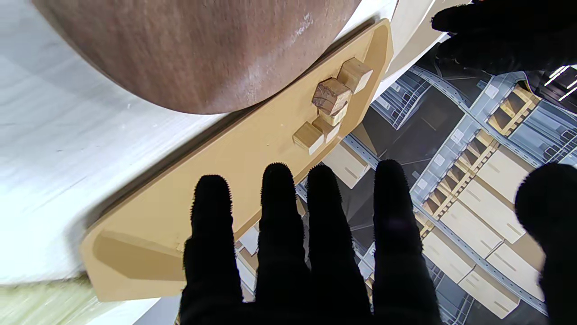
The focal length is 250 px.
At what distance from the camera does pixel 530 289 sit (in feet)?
1.620

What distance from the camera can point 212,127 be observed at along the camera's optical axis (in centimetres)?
18.3

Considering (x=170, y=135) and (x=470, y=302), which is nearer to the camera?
(x=170, y=135)

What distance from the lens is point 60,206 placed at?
0.428ft

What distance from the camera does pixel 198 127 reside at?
0.563 feet

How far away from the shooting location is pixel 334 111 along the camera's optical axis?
28.8 centimetres

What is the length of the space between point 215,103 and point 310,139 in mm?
180

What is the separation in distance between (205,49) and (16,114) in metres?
0.077

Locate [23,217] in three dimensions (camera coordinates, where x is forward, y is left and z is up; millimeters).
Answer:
(119, 134, -28)

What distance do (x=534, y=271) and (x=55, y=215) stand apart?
748mm

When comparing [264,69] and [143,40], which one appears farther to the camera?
[264,69]

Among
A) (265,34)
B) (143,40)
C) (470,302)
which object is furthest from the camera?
(470,302)

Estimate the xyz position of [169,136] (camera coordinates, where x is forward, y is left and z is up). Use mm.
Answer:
(158, 81, 15)

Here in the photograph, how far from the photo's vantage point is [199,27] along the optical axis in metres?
0.108

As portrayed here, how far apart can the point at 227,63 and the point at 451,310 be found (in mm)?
658

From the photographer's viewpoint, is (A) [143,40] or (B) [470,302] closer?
(A) [143,40]

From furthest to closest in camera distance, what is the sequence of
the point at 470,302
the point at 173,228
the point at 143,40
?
the point at 470,302, the point at 173,228, the point at 143,40

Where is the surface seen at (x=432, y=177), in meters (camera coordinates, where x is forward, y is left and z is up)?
(0.579, -0.323, -0.039)

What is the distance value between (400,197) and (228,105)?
114 millimetres

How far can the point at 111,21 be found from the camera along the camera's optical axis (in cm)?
8.2

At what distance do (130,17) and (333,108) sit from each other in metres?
0.220

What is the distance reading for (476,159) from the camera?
0.555 m

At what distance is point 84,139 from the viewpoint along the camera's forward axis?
11.8cm
